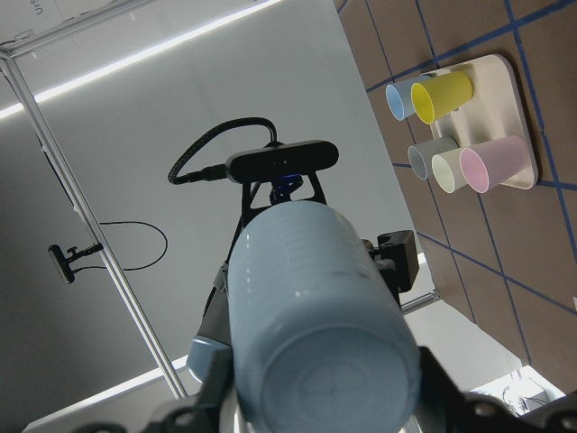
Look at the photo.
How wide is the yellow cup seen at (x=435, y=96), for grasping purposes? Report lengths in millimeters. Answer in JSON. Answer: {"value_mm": 65}
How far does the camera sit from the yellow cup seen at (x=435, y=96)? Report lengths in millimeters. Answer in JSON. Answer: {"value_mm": 727}
